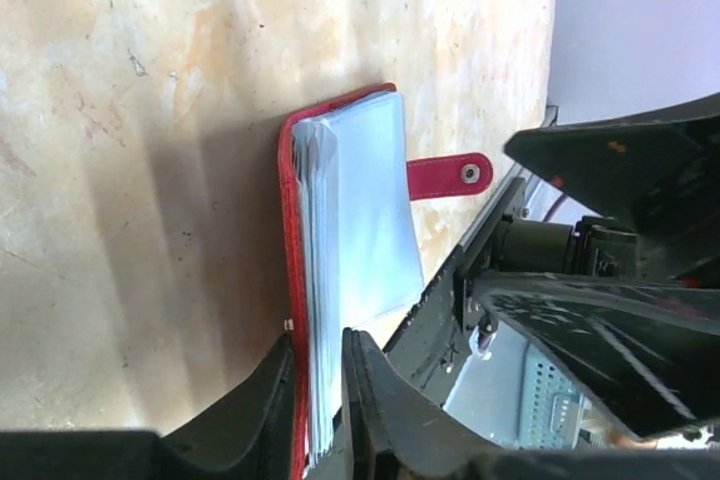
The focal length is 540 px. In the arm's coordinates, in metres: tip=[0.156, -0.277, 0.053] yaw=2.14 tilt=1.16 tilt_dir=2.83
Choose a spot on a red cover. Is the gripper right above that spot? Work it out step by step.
Red cover: at (448, 176)
Spot straight below the gripper: (207, 317)
Error right in the picture ≈ 0.131 m
Error up in the picture ≈ 0.038 m
Picture right, in the arm's axes = (cos(yaw), sin(yaw)) = (cos(2.14), sin(2.14)) = (-0.539, 0.842)
Picture up, in the arm's axes = (-sin(yaw), cos(yaw)) = (-0.842, -0.539)
Move = error right · picture right + error up · picture up = 0.131 · (-0.539, 0.842) + 0.038 · (-0.842, -0.539) = (-0.103, 0.090) m
Goal = tip + move = (0.156, -0.277) + (-0.103, 0.090) = (0.053, -0.187) m
Length of the move = √((-0.103)² + 0.090²) = 0.137 m
Lined up (within 0.02 m)? 0.137 ≥ 0.02, so no
